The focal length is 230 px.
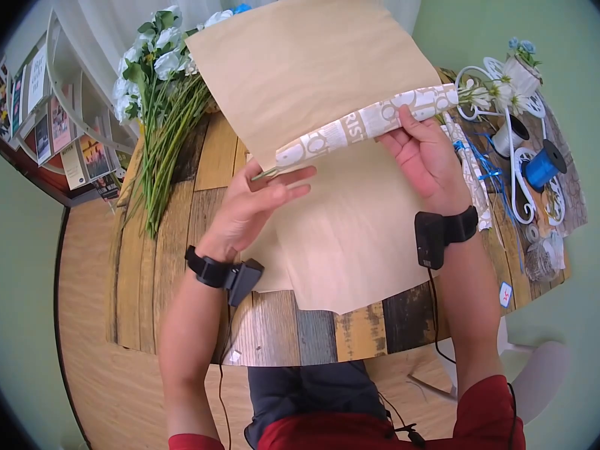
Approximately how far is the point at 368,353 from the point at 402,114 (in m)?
0.34

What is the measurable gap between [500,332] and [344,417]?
24.23 inches

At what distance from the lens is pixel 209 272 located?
0.27 metres

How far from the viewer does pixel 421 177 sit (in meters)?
0.24

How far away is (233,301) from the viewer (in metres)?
0.30

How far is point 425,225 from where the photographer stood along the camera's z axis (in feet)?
0.70

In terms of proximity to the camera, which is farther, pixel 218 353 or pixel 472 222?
pixel 218 353

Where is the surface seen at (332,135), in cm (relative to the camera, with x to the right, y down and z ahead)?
(3.5, -9.8, 23.6)

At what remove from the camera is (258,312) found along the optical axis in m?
0.34

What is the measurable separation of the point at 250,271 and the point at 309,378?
0.35 m

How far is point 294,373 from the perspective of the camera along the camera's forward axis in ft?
1.66

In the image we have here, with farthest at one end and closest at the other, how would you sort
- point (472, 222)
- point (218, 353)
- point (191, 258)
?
1. point (218, 353)
2. point (191, 258)
3. point (472, 222)

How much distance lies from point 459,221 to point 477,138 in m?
0.43

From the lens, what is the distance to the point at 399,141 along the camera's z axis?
270 millimetres

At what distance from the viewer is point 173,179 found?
44.7cm

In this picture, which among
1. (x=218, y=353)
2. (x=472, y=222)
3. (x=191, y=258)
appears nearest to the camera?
(x=472, y=222)

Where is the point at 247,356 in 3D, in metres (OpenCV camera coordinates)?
(-0.085, 0.209, 0.318)

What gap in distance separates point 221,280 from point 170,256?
0.565 ft

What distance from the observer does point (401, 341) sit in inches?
12.18

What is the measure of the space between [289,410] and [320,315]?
0.32 m

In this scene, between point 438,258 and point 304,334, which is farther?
point 304,334

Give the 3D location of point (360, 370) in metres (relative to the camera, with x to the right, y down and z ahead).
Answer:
(0.132, 0.329, 0.432)

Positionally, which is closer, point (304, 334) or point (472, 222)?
point (472, 222)
